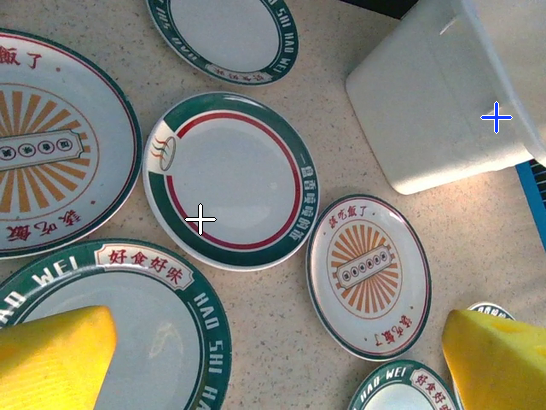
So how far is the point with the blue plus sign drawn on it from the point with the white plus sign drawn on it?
The vector from the point with the blue plus sign drawn on it to the point with the white plus sign drawn on it has a length of 11.2 inches.
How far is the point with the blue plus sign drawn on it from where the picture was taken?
The z-distance from the camera to the point with the blue plus sign drawn on it is 11.8 inches.
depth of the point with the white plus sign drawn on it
The point with the white plus sign drawn on it has a depth from the camera of 11.9 inches.
